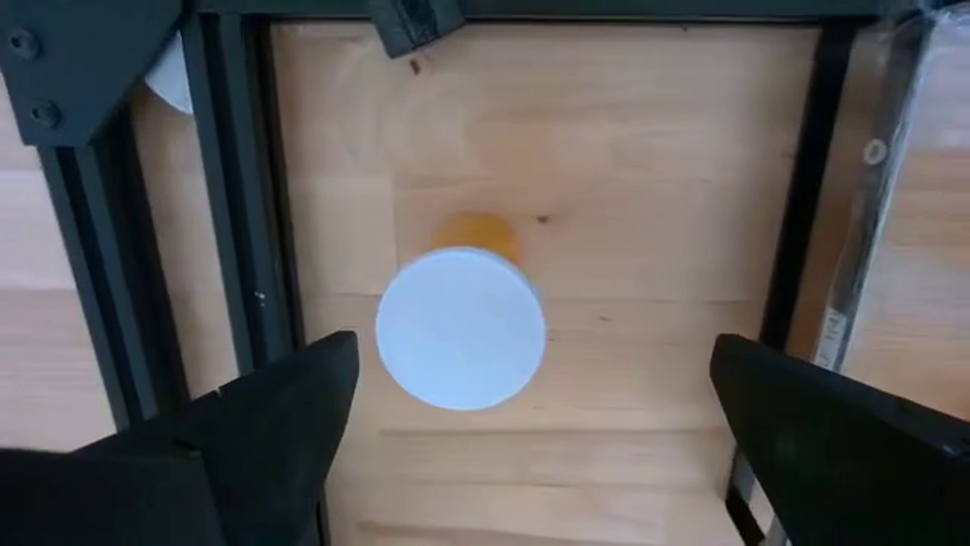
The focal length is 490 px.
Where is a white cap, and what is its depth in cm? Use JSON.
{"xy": [459, 310], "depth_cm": 12.7}
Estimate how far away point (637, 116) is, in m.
0.173
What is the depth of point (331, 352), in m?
0.095
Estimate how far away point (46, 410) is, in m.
0.220
